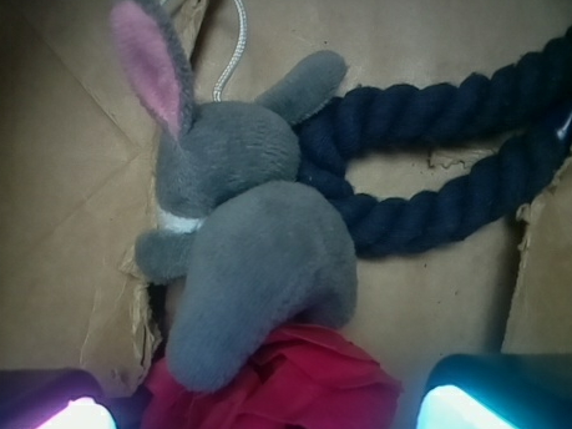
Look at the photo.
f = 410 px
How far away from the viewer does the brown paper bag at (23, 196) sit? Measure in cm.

11.8 cm.

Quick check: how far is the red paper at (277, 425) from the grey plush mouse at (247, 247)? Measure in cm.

3.8 cm or so.

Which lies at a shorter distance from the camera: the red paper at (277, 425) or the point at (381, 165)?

The red paper at (277, 425) is closer to the camera.

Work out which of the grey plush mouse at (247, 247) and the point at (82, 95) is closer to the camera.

Closer: the grey plush mouse at (247, 247)

